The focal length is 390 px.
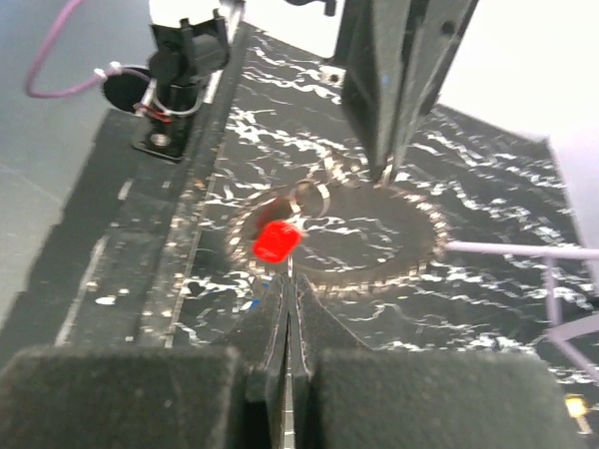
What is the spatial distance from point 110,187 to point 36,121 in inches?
5.09

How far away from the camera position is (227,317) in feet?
1.462

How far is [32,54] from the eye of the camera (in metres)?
0.530

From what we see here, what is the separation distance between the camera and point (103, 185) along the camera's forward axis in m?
0.472

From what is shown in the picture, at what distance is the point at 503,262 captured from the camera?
0.651 metres

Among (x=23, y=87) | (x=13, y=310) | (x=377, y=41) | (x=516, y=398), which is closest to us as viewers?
(x=516, y=398)

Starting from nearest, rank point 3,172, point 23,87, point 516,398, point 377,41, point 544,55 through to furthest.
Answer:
point 516,398 → point 377,41 → point 3,172 → point 23,87 → point 544,55

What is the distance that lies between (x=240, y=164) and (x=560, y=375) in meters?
0.566

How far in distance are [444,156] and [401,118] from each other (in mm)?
586

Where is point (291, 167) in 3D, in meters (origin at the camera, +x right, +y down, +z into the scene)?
(-0.013, -0.086, 0.591)

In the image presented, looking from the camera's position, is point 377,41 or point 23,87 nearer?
point 377,41

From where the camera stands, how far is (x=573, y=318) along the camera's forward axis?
645 mm

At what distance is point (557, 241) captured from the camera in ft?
2.398

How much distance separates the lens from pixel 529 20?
70.7cm

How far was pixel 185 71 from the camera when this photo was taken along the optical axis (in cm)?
46.8

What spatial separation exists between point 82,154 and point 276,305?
47.2 cm

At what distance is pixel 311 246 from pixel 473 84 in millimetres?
557

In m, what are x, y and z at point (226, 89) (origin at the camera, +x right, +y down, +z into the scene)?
(-0.118, -0.216, 0.627)

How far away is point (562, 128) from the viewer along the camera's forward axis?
88.3 centimetres

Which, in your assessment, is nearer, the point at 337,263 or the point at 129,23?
the point at 337,263

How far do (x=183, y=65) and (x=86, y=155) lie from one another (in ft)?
0.541

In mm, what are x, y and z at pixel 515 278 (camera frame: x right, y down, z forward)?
(355, 89, 643)

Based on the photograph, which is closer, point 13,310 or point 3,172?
point 13,310
